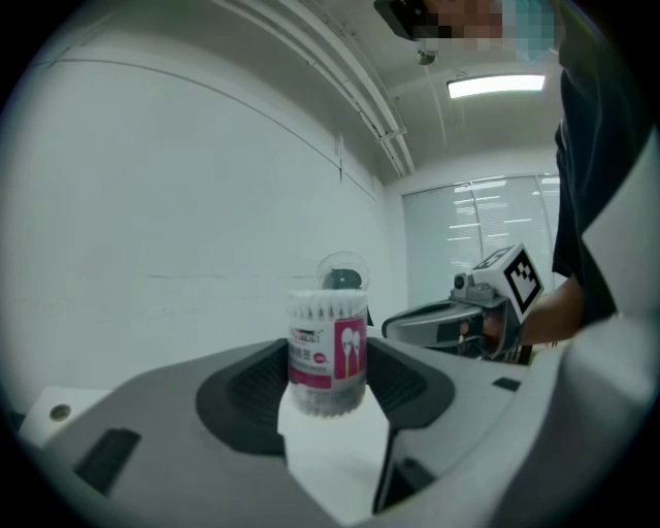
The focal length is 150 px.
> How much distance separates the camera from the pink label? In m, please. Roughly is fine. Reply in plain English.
In camera coordinates, the pink label has a depth of 0.08 meters.
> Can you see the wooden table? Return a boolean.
false
